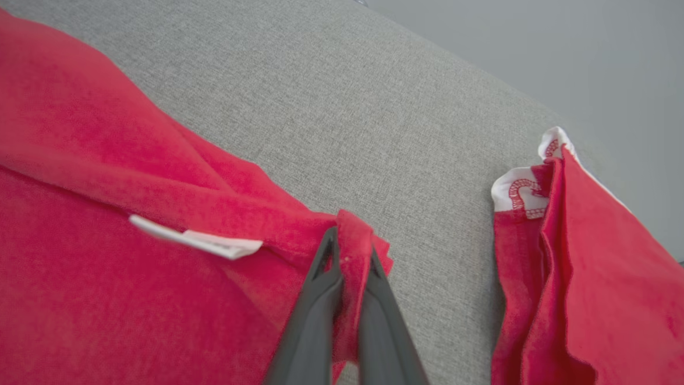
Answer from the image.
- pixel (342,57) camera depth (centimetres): 21.6
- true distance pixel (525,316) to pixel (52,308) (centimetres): 19.3
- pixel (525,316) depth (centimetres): 13.3
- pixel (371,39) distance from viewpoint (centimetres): 24.3
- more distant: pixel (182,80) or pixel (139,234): pixel (182,80)
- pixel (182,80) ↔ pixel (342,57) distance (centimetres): 11.5
